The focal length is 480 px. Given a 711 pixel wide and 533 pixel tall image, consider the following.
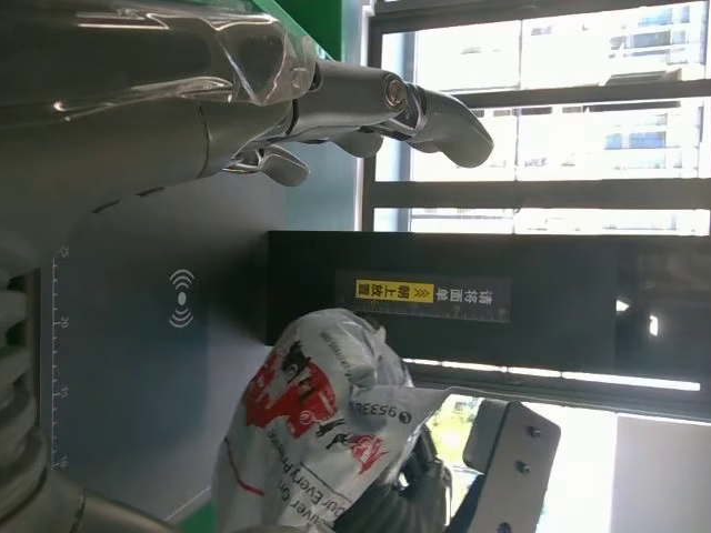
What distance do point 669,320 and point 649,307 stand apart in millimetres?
22

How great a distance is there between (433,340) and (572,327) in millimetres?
148

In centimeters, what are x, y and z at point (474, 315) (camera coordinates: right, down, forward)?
(13.3, 5.5, 53.0)

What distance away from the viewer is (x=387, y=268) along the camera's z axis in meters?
0.566

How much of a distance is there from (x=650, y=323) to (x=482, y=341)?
0.166 m

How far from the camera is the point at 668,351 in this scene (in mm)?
467

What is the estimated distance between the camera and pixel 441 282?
54.3cm

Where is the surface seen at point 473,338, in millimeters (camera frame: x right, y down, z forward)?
(132, 80, 531)

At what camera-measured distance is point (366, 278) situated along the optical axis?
57.7 cm

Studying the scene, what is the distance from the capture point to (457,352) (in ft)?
1.764

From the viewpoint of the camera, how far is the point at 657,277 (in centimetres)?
47.0

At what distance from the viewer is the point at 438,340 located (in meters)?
0.545

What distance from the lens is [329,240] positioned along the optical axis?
594 millimetres

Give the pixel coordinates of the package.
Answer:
(319, 426)

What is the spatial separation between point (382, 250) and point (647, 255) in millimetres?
277
